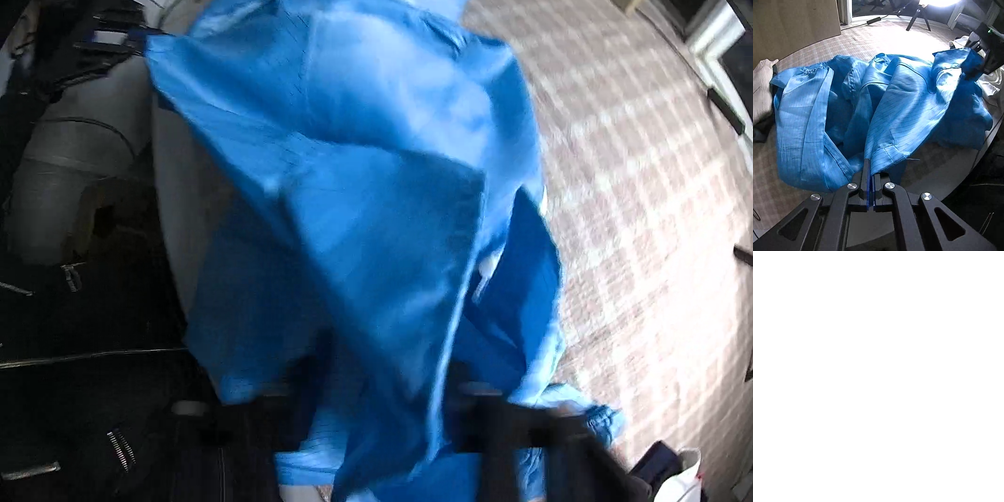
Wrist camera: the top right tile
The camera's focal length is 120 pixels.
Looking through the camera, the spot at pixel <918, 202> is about 6.6 centimetres away.
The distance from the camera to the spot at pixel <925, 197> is 6.5 centimetres.
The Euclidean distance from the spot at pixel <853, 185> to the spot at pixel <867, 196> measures 1.3 centimetres.
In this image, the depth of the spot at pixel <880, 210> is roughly 6.7 centimetres.
